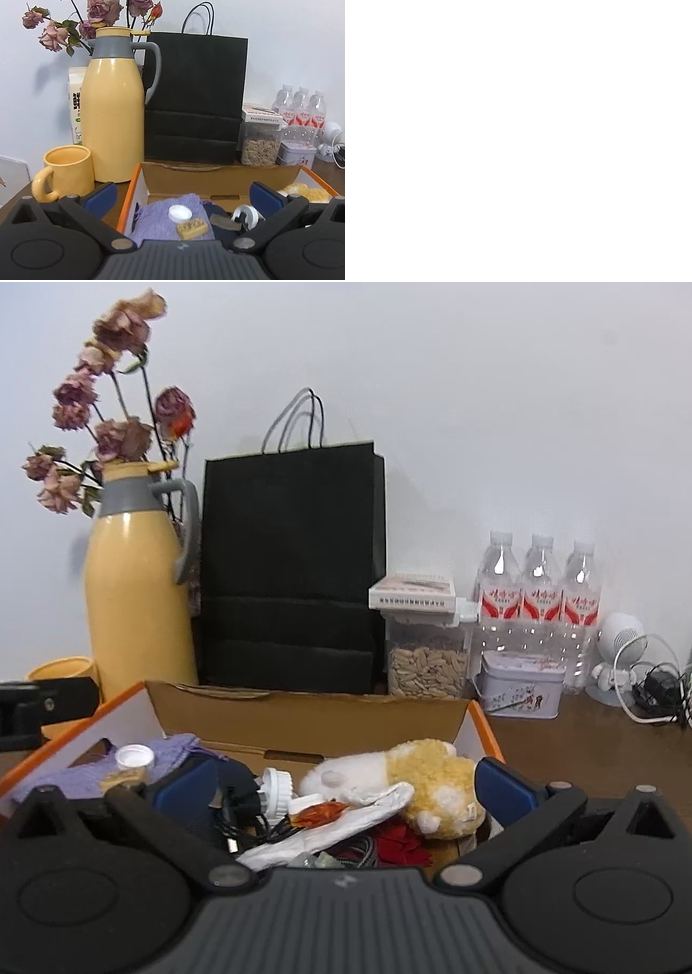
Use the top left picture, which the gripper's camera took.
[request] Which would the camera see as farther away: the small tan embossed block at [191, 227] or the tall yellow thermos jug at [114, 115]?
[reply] the tall yellow thermos jug
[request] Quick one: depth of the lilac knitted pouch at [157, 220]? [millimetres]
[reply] around 251 millimetres
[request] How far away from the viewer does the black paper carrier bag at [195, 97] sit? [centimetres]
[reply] around 50.5 centimetres
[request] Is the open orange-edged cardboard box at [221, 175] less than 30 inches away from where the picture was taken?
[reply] yep
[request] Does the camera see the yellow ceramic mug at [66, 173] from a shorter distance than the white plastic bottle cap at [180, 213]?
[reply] nope
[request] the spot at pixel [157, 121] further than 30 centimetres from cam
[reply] yep
